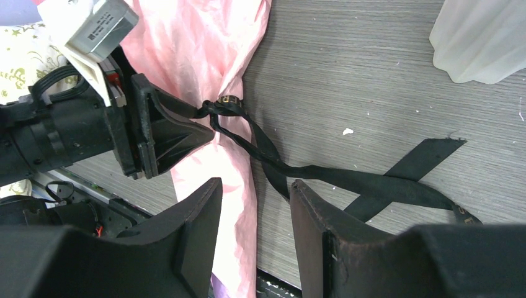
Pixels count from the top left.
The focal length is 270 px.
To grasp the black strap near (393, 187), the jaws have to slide right.
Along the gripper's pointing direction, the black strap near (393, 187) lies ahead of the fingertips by 0.062 m.
